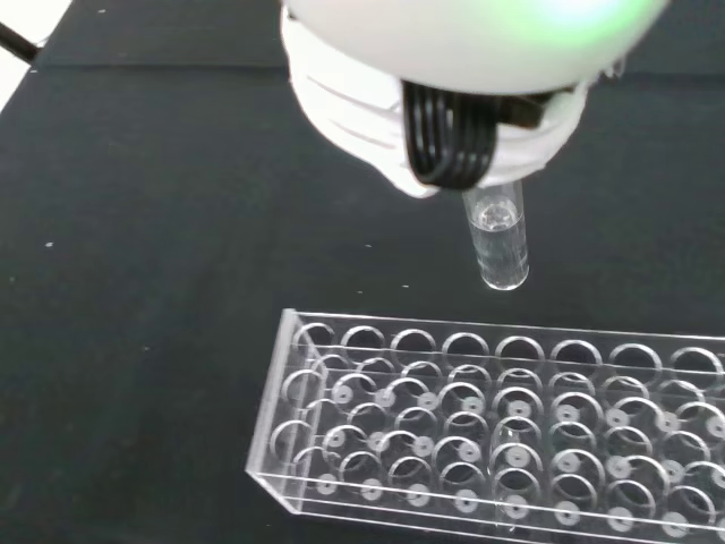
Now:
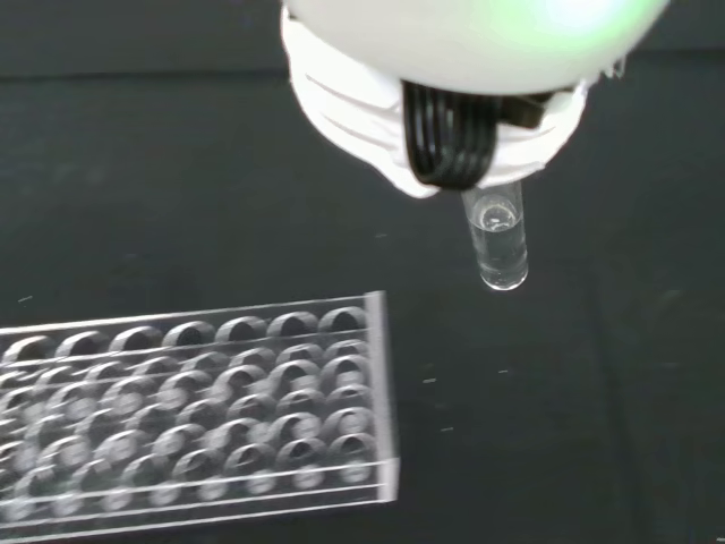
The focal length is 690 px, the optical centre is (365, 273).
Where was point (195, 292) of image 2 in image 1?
[579, 305]
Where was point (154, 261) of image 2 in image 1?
[534, 266]
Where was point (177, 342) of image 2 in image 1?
[564, 355]
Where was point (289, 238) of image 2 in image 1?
[685, 260]
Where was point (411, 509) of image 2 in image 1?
out of view
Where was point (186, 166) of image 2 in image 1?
[565, 170]
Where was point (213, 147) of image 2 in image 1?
[594, 154]
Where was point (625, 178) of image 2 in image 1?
out of view
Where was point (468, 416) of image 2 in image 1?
out of view
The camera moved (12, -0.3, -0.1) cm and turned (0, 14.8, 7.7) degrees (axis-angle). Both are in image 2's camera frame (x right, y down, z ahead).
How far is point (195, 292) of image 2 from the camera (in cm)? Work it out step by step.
In image 1: (579, 305)
Lens distortion: small
Without the rotation = (579, 305) rotated by (0, -14.8, -7.7) degrees = (397, 288)
Shift in x = 397 - 195 = 202 px
Pixels from centre = 397 - 365 = 32 px
Depth = (focal length × move right - pixels from centre × move ahead) / shift = (690 × 12 - 32 × (-0.1)) / 202 = (8280 - (-3.2)) / 202 = 8283.2 / 202 = 41.0 cm
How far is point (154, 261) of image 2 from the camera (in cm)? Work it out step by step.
In image 1: (534, 266)
Lens distortion: small
Without the rotation = (534, 266) rotated by (0, -14.8, -7.7) degrees = (351, 256)
Shift in x = 351 - 154 = 197 px
Pixels from centre = 351 - 365 = -14 px
Depth = (focal length × move right - pixels from centre × move ahead) / shift = (690 × 12 - (-14) × (-0.1)) / 197 = (8280 - 1.4) / 197 = 8278.6 / 197 = 42.0 cm
